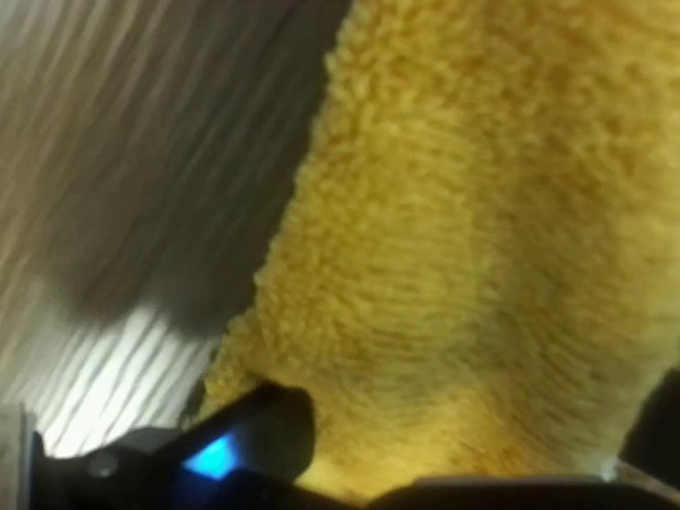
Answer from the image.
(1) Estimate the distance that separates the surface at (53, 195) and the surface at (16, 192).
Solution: 0.006 metres
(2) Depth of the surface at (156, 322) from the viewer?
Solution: 0.133 metres
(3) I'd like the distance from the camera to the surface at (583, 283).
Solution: 0.116 metres
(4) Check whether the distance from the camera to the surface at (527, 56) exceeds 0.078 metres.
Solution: yes
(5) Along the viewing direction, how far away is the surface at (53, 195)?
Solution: 0.115 metres
